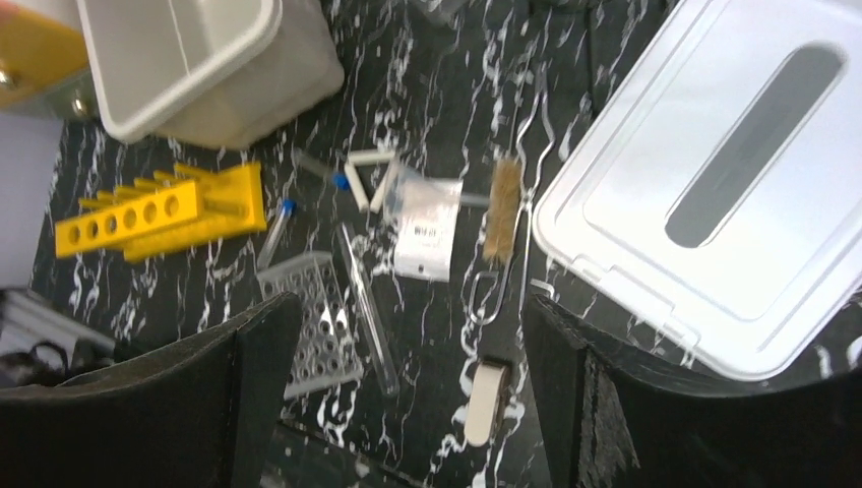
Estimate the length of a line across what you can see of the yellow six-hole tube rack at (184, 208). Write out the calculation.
True span ≈ 24.5 cm
Edge pixels: (56, 236), (260, 187)
Span in pixels = sqrt((260 - 56)^2 + (236 - 187)^2) = 210 px
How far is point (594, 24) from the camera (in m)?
0.387
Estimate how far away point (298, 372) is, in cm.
47.6
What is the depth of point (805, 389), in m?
0.042
